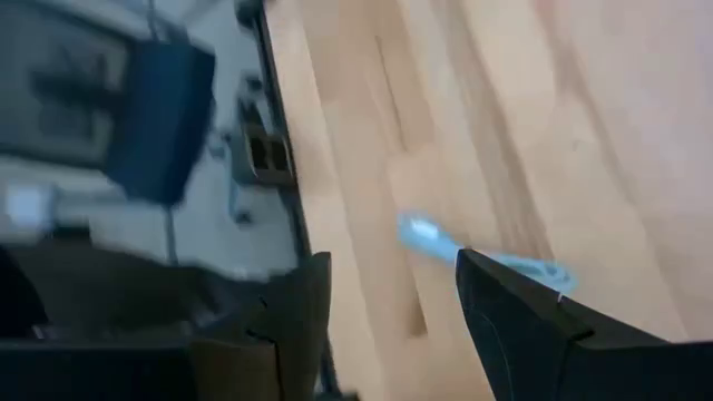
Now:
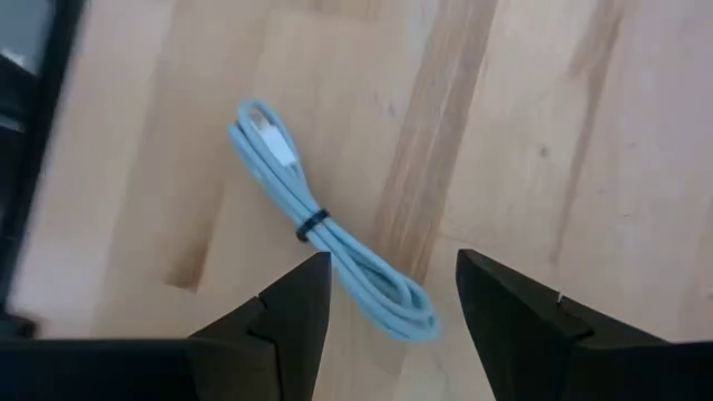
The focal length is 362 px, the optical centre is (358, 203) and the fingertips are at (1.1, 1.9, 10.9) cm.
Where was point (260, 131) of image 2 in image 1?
[412, 227]
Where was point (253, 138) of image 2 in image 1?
[411, 232]
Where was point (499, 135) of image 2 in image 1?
[543, 149]
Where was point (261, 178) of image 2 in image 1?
[426, 249]
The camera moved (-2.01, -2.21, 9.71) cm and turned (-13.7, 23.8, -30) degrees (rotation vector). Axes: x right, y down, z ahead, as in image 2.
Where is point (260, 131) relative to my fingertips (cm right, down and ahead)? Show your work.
Match in image 1: (412, 227)
Lens distortion: small
Corrected for the turn = (412, 227) rotated by (13.7, -23.8, 30) degrees = (268, 127)
Disparity in x = 268 - 260 = 8 px, too small to triangulate
Depth: about 13.4 cm
Right of the camera = (x - centre x) * depth / focal length = (260 - 358) * 13.4 / 362 = -3.6 cm
Down from the camera = (y - centre y) * depth / focal length = (131 - 203) * 13.4 / 362 = -2.7 cm
Offset = (right, down, depth) - fingertips = (-3.6, -2.7, 13.4) - (1.1, 1.9, 10.9) = (-4.7, -4.6, 2.5) cm
Would closing now pinch that exact spot? no
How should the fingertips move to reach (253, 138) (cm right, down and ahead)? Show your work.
Match in image 1: (411, 232)
Lens distortion: small, but there's too little parallax to triangulate reliably
Depth: about 13.2 cm
Right of the camera = (x - centre x) * depth / focal length = (253 - 358) * 13.2 / 362 = -3.8 cm
Down from the camera = (y - centre y) * depth / focal length = (138 - 203) * 13.2 / 362 = -2.4 cm
Offset = (right, down, depth) - fingertips = (-3.8, -2.4, 13.2) - (1.1, 1.9, 10.9) = (-4.9, -4.3, 2.3) cm
Would closing now pinch that exact spot? no
